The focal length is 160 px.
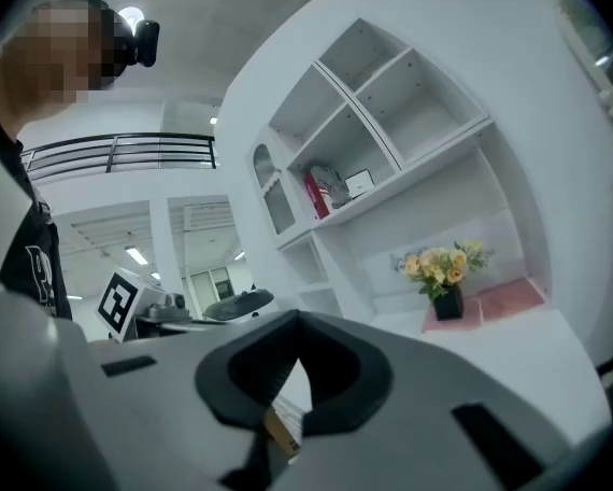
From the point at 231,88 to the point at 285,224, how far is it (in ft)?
7.463

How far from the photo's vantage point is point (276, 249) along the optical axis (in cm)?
89.8

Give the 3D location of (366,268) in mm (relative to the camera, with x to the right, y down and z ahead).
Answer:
(311, 123, 820)

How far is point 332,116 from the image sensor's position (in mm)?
490

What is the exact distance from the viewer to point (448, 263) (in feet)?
1.057

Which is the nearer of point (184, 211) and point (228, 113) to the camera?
point (228, 113)

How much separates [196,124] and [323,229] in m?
4.488

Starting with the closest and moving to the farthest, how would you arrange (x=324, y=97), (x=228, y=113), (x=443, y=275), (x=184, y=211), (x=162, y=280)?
(x=443, y=275) → (x=324, y=97) → (x=162, y=280) → (x=228, y=113) → (x=184, y=211)

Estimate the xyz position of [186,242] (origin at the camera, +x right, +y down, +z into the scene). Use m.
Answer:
(-2.784, -0.029, 3.270)

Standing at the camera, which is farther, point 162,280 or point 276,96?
point 162,280

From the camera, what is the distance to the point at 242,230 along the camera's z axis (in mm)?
1836

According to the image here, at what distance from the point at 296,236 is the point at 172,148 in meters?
2.729

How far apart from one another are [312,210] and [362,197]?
286 mm

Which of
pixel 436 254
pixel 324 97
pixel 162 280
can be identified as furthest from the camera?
pixel 162 280

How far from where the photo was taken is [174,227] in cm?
237.7

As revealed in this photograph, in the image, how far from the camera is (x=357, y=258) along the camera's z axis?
83.8cm

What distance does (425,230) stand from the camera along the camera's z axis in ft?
1.905

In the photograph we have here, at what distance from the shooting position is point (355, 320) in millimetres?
681

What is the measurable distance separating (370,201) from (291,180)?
1.203 ft

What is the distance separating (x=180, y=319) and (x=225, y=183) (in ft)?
7.525

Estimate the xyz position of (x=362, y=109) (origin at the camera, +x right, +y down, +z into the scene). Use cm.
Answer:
(18.7, -43.9, 41.2)

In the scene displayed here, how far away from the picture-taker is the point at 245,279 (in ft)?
17.797

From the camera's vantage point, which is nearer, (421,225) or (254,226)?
(421,225)
